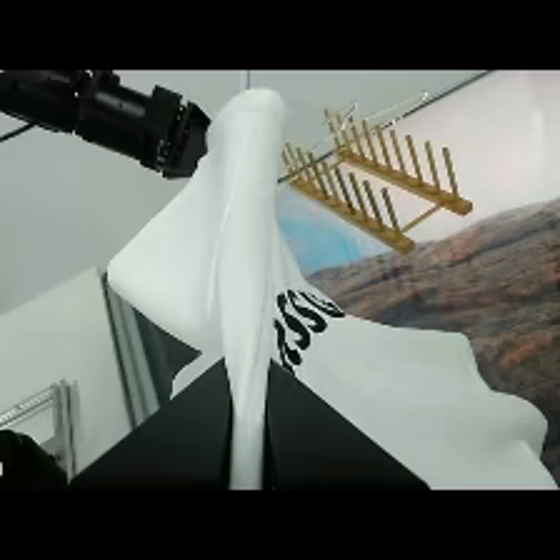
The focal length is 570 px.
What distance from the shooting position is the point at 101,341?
38.85 inches

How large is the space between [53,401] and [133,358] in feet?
0.454

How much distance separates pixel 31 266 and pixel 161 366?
45.4cm

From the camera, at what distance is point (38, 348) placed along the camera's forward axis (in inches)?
41.33

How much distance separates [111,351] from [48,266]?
0.322m

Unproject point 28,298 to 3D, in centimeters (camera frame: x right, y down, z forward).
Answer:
(-44.3, -2.4, 118.5)

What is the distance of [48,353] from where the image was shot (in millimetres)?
1023

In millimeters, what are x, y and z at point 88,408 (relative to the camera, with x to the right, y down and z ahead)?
(-230, 147, 854)

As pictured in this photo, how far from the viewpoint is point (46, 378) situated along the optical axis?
960 millimetres

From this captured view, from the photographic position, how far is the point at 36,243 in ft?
3.711

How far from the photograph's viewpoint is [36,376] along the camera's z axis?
980 millimetres

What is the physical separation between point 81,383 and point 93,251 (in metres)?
0.362

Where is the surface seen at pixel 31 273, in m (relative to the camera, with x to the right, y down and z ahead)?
(-0.430, -0.074, 1.163)

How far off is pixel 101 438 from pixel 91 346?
0.236 meters

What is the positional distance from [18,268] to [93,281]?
0.147 metres

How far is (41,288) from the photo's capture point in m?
1.186

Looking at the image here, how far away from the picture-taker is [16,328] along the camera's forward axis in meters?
1.147

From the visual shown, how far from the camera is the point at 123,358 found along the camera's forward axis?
918 millimetres
